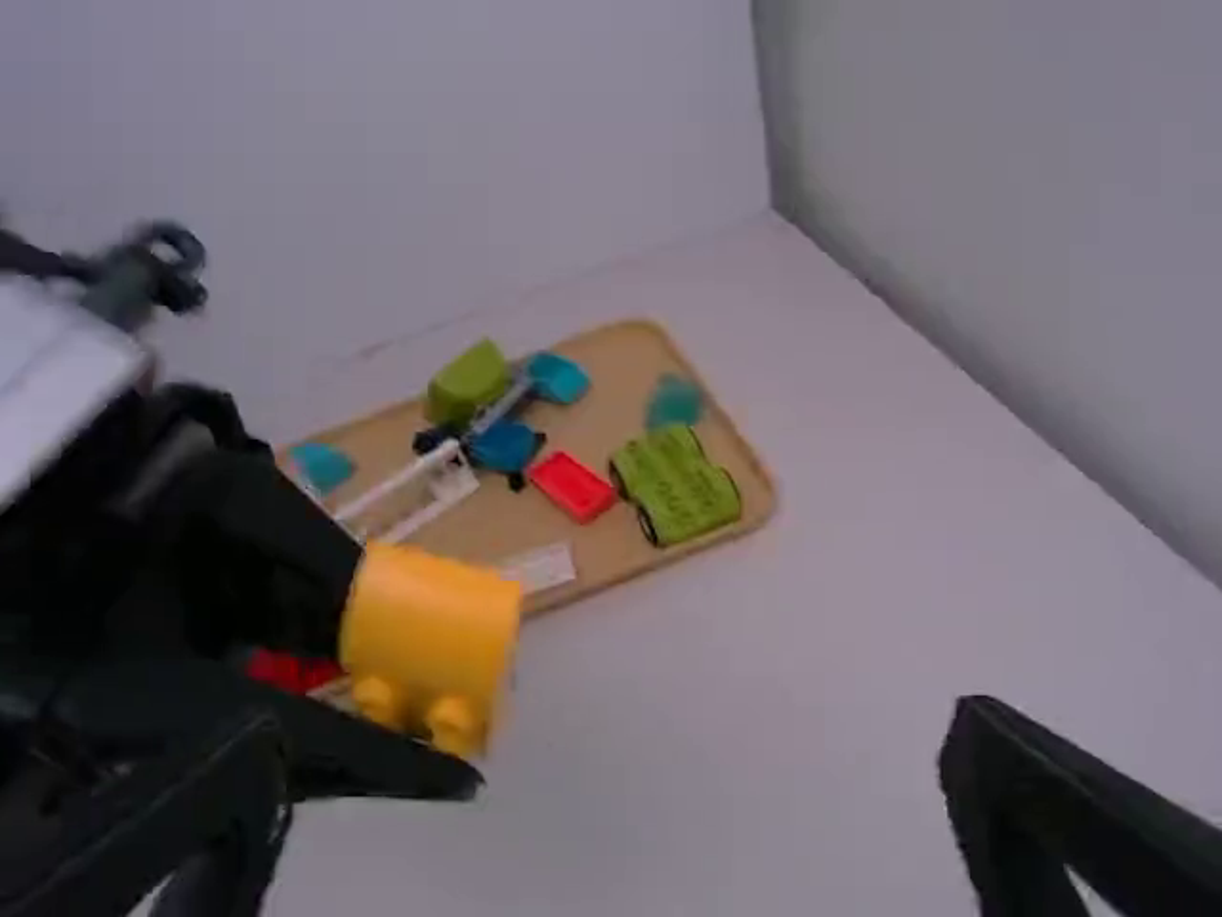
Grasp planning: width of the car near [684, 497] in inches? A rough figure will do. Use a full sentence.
To grasp the car near [684, 497], the gripper must open about 2 inches.

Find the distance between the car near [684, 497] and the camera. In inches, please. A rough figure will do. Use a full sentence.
The camera sees the car near [684, 497] at a depth of 19 inches.

